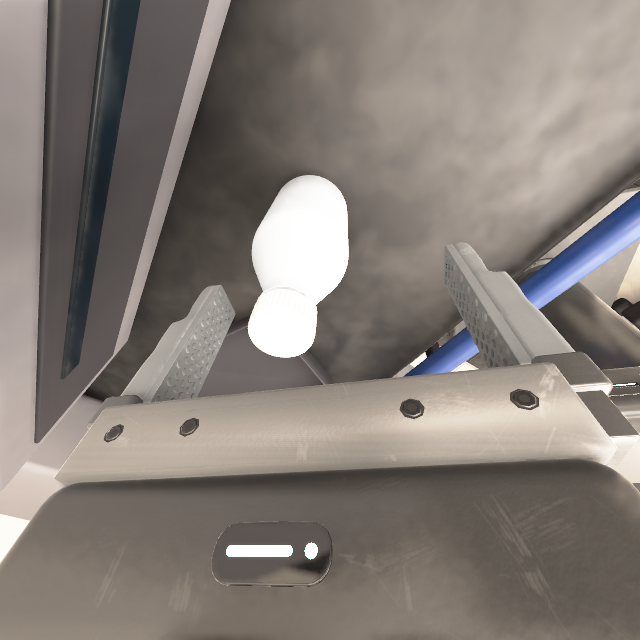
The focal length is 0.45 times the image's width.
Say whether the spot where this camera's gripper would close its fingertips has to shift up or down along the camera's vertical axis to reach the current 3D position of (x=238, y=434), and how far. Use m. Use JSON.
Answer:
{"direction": "down", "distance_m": 0.044}

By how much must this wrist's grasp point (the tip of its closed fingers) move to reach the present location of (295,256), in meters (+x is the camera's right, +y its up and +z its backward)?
(-0.019, 0.018, -0.021)

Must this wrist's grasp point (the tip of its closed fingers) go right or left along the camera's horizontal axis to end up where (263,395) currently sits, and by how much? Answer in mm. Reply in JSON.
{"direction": "left", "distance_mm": 18}

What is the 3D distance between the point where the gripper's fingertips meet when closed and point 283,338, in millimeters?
37

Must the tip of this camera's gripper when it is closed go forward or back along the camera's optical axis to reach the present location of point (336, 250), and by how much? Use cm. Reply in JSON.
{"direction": "forward", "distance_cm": 4.2}

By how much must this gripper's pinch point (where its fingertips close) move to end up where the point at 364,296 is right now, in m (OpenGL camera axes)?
(0.047, 0.008, -0.194)

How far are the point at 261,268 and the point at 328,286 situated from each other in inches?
1.70

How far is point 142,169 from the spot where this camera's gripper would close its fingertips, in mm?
142

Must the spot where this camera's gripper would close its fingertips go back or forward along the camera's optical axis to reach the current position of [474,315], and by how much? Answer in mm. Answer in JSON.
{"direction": "back", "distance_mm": 46}

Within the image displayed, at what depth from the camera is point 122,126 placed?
147 mm

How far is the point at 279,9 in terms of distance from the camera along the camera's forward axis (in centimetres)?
20.7

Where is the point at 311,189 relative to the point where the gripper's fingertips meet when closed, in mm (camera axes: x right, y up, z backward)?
(-11, 81, -78)

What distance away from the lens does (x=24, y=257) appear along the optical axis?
13.3cm

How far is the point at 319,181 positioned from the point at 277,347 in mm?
165

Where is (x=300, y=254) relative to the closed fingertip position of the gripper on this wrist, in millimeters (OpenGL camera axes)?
(-16, 19, -23)

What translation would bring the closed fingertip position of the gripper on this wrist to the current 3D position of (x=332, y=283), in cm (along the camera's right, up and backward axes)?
(0.3, 0.5, -4.4)

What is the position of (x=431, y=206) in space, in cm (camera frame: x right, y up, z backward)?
(10.4, 10.6, -28.1)

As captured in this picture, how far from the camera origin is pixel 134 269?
0.267 m

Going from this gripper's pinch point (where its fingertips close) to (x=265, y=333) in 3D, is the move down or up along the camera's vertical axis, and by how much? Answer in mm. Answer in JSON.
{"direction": "down", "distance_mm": 26}

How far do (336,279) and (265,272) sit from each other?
5.0 cm
